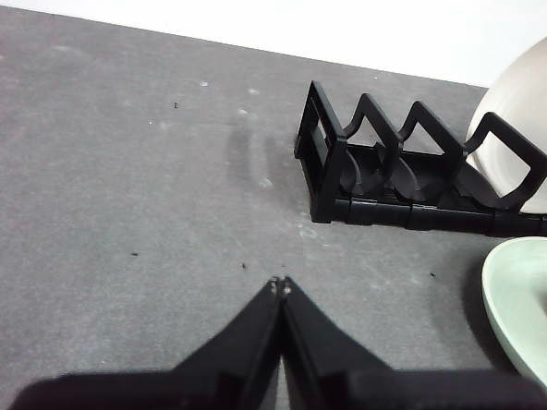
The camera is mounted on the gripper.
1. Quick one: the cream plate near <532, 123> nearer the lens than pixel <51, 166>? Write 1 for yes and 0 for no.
0
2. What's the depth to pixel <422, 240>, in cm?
Roughly 35.7 centimetres from the viewpoint.
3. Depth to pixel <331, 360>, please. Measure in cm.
The camera is 8.1 centimetres from pixel <331, 360>.
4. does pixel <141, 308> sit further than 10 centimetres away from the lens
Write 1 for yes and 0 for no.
1
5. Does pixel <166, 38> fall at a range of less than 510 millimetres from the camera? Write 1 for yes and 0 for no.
0
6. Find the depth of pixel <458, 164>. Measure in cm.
Around 34.0 centimetres.
